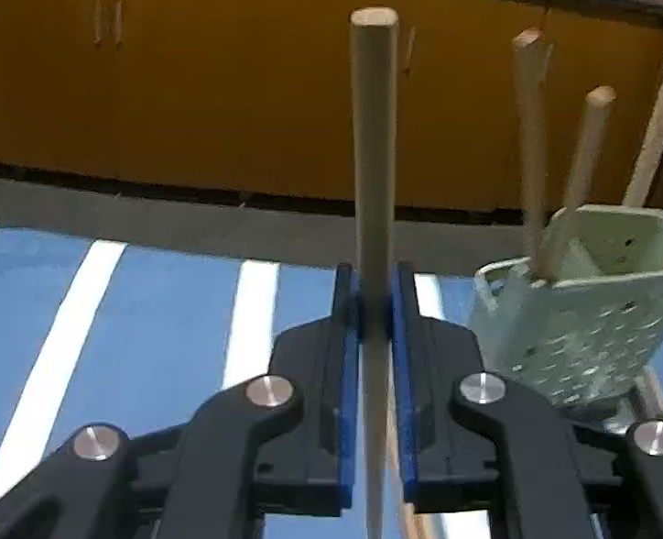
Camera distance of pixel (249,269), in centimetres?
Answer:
approx. 46.1 centimeters
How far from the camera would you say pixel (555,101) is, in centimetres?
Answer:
approx. 143.0 centimeters
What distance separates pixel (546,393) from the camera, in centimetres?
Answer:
approx. 33.0 centimeters
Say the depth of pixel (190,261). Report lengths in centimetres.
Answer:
approx. 46.0 centimeters
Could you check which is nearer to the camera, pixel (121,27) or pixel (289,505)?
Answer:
pixel (289,505)
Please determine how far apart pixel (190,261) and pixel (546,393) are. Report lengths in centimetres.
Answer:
approx. 29.2 centimeters
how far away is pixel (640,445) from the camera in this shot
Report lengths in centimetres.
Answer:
approx. 6.7 centimeters
